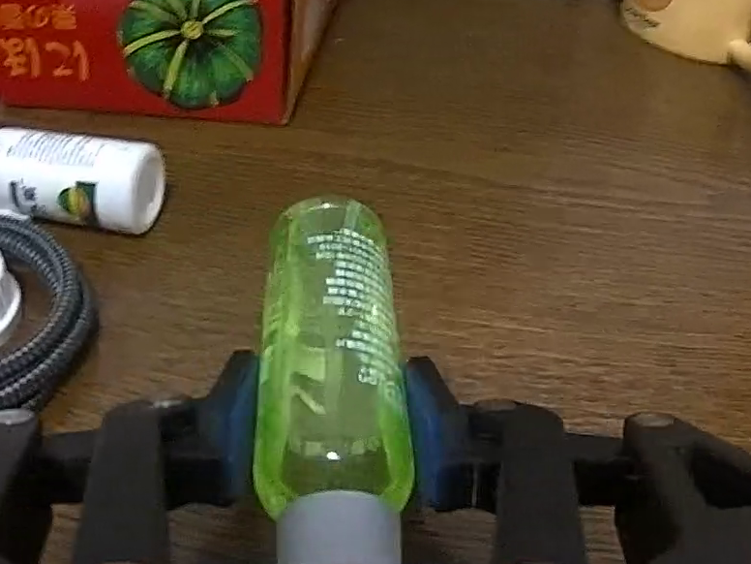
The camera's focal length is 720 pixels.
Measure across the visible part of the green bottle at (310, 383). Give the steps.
Real size ≈ 2.5 cm
Endpoints: (259, 383), (403, 383)
Size in the image = 403 - 259 = 144 px
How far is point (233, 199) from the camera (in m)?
0.247
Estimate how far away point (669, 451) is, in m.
0.080
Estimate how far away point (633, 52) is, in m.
0.384
